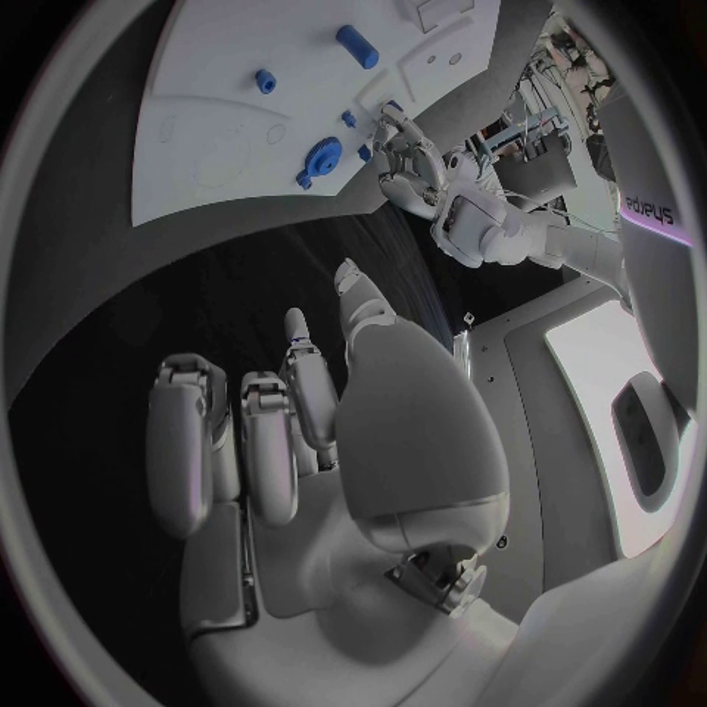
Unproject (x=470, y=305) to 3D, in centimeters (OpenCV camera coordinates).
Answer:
(198.3, -61.0, 282.1)

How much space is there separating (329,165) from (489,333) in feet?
10.36

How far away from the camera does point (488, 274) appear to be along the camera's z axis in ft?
8.26

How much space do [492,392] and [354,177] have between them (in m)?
2.23

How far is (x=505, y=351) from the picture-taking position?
81.60 inches

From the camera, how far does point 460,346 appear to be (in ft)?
9.26

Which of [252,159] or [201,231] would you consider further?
[201,231]

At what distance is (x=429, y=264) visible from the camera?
280.7cm

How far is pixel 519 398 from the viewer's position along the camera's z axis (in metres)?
1.52

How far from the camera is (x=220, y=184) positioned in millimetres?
164

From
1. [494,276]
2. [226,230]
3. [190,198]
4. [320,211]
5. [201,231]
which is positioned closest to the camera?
[190,198]

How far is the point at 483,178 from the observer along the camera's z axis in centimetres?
108.3

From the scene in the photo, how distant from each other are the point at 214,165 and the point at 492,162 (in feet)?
5.28

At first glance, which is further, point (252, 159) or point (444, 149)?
point (444, 149)

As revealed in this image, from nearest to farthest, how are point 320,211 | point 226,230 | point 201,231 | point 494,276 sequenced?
point 201,231 < point 226,230 < point 320,211 < point 494,276

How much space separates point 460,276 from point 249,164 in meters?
3.23

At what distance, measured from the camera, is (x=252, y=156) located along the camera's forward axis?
16.4 centimetres

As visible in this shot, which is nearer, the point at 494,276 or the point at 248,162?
the point at 248,162

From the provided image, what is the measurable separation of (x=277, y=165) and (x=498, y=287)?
343.4 cm

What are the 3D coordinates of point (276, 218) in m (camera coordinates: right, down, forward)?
(-0.136, -0.204, 0.331)

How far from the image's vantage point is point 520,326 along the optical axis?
216.3 cm

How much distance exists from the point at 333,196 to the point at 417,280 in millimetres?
2195

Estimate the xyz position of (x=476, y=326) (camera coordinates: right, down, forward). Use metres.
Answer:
(2.142, -0.354, 2.895)
